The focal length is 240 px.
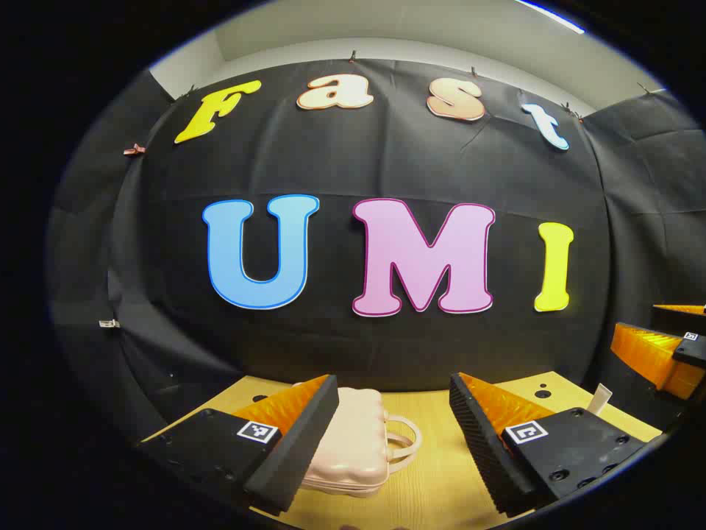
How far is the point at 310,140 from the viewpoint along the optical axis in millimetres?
576

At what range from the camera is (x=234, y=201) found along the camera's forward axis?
0.572 m

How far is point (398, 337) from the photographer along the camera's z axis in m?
0.600

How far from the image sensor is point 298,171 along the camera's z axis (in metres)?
0.580

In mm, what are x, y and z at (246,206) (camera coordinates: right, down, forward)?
(-289, -173, 573)

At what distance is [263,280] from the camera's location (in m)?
0.586

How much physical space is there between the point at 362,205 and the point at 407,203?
4.45 inches

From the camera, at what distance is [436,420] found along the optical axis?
495mm

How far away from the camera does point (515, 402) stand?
0.078 m

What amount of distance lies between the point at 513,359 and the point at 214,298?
0.960 meters

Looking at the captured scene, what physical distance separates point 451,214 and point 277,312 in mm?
537

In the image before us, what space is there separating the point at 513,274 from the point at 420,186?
388mm

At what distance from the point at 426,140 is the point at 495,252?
1.359 ft

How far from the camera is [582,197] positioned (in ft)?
1.774

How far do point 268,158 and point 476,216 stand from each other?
0.602 m

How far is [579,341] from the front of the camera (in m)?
0.560

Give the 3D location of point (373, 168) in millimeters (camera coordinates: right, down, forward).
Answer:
(44, -283, 569)

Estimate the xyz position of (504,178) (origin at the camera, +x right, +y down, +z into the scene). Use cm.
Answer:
(43.5, -30.3, 56.3)
